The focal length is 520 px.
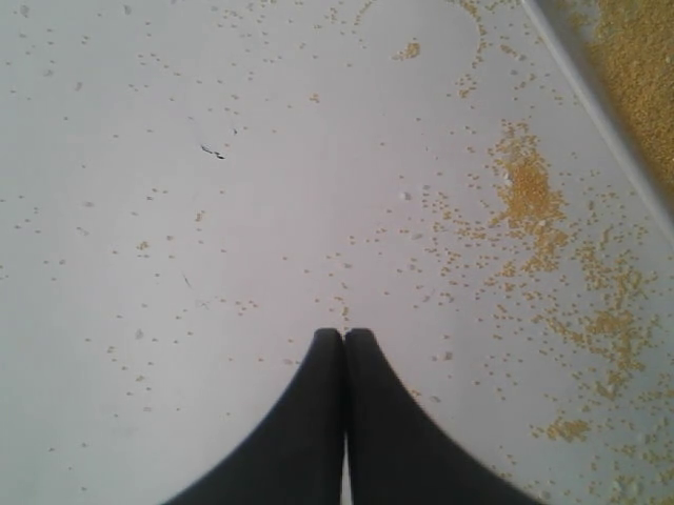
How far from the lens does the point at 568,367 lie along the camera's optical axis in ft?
0.85

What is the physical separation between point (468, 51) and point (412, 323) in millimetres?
149

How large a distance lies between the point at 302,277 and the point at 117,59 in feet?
0.51

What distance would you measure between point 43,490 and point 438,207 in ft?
0.80

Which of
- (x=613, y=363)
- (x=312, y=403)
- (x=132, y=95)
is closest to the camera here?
(x=312, y=403)

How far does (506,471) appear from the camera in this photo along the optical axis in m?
0.26

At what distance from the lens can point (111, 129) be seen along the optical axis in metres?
0.28

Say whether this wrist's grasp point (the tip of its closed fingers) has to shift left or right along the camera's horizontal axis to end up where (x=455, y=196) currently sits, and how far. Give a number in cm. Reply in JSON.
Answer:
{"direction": "right", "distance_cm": 6.1}

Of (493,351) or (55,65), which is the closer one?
(493,351)

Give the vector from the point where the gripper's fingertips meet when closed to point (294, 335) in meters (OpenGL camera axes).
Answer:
(-0.023, -0.022, -0.145)

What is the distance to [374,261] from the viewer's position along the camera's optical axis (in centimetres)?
26.9

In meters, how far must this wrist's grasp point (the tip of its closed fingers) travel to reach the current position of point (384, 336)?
0.15

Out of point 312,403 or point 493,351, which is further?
point 493,351

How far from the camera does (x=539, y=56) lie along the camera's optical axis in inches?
11.04

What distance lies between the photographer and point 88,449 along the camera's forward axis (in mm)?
260

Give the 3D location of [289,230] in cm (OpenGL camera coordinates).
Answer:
(-2.5, -0.1, -27.1)

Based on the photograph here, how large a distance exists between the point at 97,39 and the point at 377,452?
11.33 inches

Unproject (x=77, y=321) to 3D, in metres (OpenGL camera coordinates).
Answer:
(-0.132, -0.047, -0.267)

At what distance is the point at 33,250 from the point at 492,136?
24.7 centimetres

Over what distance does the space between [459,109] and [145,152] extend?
16.9 centimetres

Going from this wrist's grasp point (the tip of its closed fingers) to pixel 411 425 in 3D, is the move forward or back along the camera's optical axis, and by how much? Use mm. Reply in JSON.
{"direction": "back", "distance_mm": 42}

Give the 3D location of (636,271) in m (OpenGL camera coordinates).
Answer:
(0.152, -0.022, -0.265)

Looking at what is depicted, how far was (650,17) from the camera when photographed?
276 mm

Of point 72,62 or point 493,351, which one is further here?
point 72,62

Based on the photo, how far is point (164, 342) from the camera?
0.871 ft

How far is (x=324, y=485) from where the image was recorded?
6.3 centimetres

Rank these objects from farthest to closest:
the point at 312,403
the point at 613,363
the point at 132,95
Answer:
the point at 132,95 → the point at 613,363 → the point at 312,403
